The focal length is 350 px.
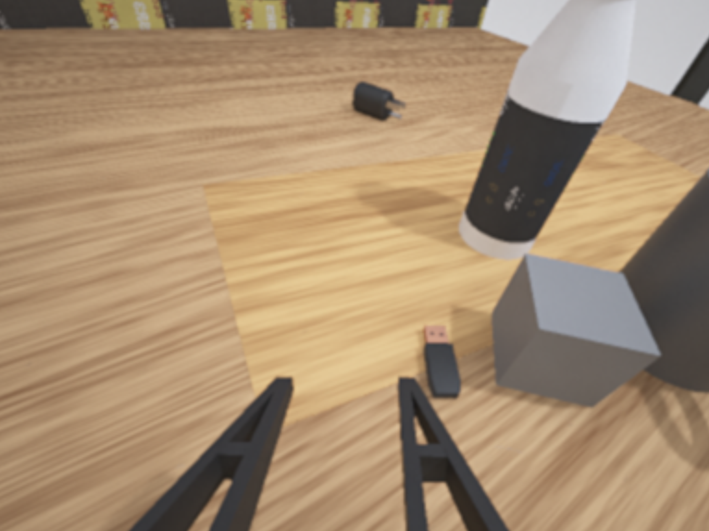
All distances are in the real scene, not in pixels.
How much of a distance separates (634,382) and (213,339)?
0.225 meters

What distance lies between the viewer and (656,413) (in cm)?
16.6

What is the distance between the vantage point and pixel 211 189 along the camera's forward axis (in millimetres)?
276

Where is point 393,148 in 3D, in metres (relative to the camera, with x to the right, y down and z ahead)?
(0.041, -0.118, 0.356)

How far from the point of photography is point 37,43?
0.483 metres

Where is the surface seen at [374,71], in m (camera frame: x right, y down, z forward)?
(0.033, -0.296, 0.542)

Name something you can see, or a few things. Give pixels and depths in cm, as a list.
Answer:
- bottle (558, 102): 17.4 cm
- cube (569, 332): 13.8 cm
- plug (376, 102): 38.5 cm
- USB stick (441, 363): 17.0 cm

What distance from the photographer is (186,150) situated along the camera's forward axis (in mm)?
317

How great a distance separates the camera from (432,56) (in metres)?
0.643

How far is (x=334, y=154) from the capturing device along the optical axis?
33.6 centimetres

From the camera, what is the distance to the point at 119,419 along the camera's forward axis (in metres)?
0.150

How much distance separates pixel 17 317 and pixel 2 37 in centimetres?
52.3

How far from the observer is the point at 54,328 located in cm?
17.9
